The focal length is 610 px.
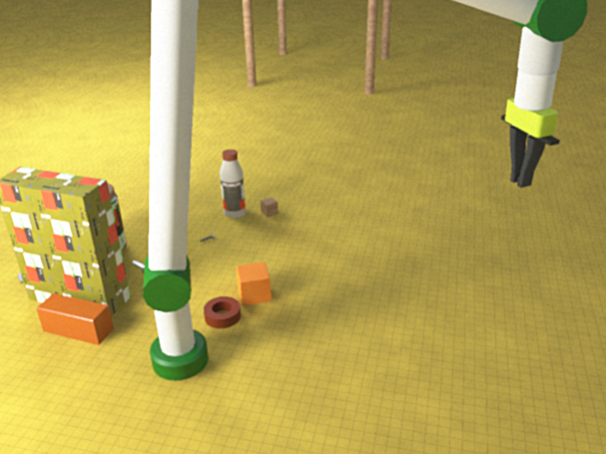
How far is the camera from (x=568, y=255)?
1.105m

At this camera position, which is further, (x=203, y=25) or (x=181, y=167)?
(x=203, y=25)

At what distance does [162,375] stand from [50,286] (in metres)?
0.274

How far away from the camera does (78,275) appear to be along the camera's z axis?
0.948m

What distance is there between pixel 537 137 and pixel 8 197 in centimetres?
75.3

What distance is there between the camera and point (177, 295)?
2.578ft

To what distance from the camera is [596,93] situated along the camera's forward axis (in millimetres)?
1844

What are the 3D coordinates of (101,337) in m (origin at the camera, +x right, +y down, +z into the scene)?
(-0.306, 0.168, 0.922)

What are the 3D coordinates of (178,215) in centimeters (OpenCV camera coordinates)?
(-15.2, -1.5, 74.0)

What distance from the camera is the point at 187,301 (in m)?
0.793

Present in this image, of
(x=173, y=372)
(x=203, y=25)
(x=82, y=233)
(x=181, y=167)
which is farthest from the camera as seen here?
(x=203, y=25)

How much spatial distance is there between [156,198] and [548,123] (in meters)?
0.490

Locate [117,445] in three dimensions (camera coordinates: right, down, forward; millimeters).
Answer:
(-233, 274, 763)

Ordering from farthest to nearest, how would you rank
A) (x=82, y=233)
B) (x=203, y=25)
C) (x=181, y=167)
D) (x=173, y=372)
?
(x=203, y=25) > (x=82, y=233) > (x=173, y=372) > (x=181, y=167)

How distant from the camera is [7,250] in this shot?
1.150 m

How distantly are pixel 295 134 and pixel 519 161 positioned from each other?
861 mm

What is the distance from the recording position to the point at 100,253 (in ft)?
3.023

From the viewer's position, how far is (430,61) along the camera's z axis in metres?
2.161

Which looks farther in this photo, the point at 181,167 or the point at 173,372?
the point at 173,372

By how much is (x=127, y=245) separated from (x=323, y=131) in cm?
67.7

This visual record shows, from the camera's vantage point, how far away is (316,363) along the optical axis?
2.891 feet

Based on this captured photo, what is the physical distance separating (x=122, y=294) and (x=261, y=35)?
1781 millimetres

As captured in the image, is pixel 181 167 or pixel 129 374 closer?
pixel 181 167
